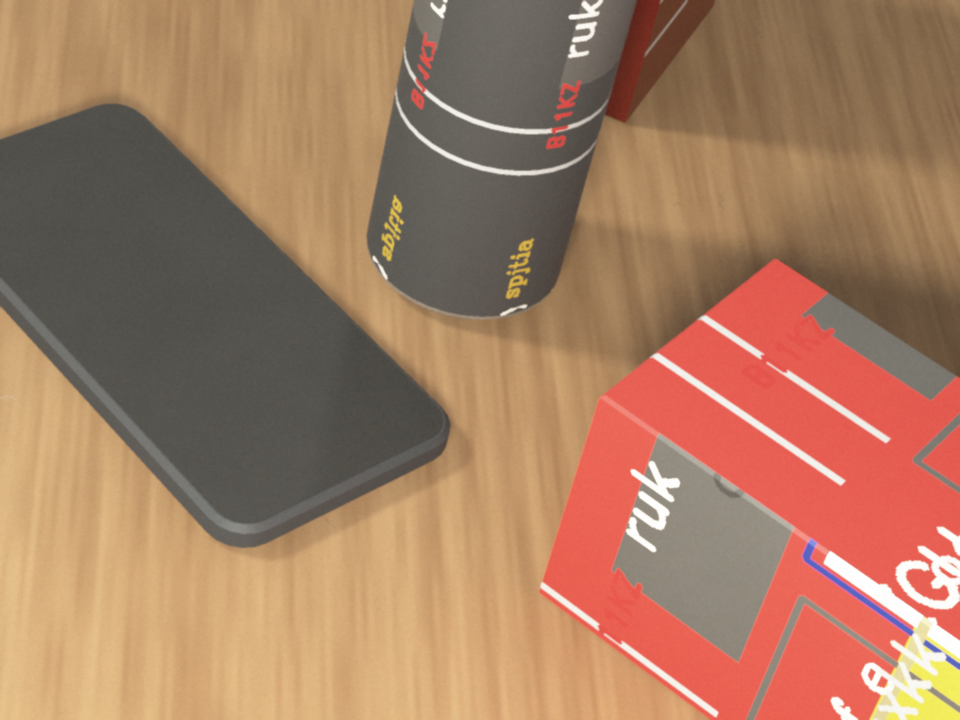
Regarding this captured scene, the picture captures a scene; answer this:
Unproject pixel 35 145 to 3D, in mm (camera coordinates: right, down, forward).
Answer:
(-118, -57, 639)

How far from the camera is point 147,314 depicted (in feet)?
1.972

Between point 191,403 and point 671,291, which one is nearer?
point 191,403

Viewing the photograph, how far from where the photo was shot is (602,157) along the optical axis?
27.33 inches

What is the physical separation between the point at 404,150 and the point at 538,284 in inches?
2.10

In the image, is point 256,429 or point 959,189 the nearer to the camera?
point 256,429

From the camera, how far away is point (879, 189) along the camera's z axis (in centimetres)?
70.8

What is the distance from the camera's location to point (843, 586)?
504 millimetres

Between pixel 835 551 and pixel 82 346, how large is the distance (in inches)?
7.75

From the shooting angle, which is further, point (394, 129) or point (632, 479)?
point (394, 129)

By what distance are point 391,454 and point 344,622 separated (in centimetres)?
4.9

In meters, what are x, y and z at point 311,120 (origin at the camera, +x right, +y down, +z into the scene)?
(-0.048, -0.068, 0.682)

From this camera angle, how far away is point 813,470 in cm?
51.9

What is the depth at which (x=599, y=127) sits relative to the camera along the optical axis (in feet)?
1.988

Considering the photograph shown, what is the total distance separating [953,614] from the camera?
49.6 cm

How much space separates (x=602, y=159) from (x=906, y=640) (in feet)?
0.763

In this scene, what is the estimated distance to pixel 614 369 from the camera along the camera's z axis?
63.1cm
